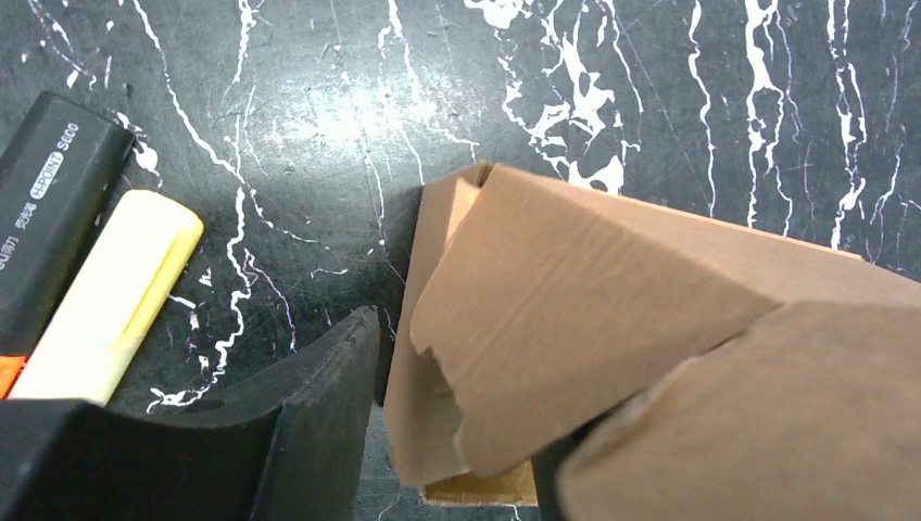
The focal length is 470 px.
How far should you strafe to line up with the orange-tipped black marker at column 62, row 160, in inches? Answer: left: 4.2 in
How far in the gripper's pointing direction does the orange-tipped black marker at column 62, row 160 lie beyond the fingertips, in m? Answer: 0.024 m
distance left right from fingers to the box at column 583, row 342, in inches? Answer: right: 0.9 in
